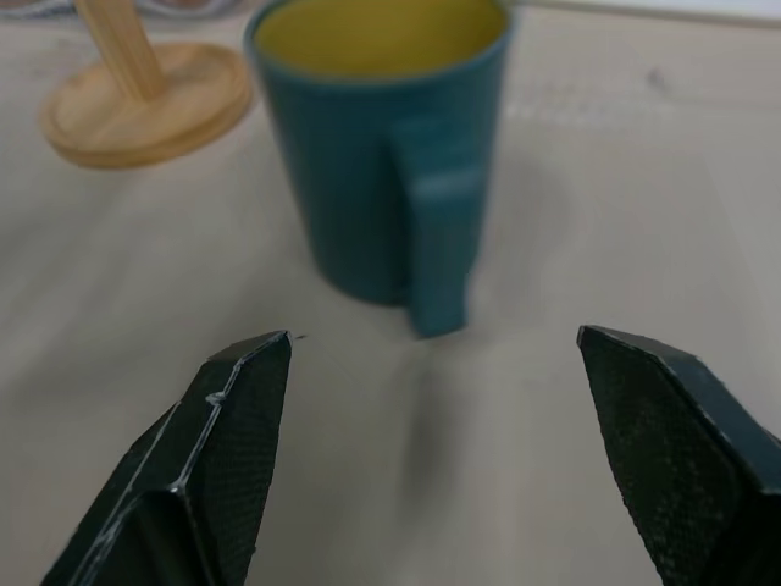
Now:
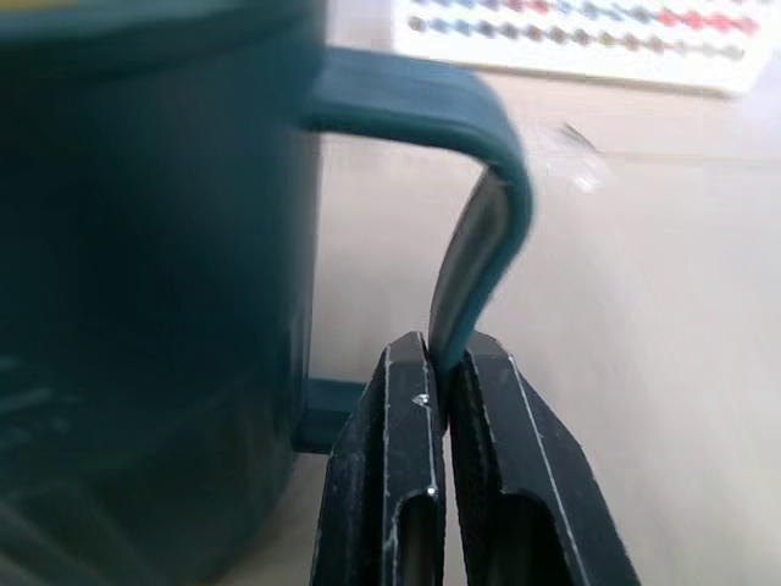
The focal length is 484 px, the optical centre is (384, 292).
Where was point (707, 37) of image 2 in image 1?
out of view
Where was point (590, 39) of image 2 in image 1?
out of view
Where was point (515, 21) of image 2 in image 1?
out of view
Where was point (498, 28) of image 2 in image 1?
out of view
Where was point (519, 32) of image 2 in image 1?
out of view
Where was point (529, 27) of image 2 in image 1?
out of view
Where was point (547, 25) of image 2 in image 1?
out of view
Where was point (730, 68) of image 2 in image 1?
out of view
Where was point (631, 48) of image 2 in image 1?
out of view
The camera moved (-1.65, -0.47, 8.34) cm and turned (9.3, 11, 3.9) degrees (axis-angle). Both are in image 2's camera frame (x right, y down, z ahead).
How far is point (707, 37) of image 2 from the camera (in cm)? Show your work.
Same point in image 1: out of view, so can't triangulate
Depth by eye ~ 28.6 cm
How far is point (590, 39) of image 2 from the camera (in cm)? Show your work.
Same point in image 1: out of view, so can't triangulate
Depth by eye ~ 28.9 cm
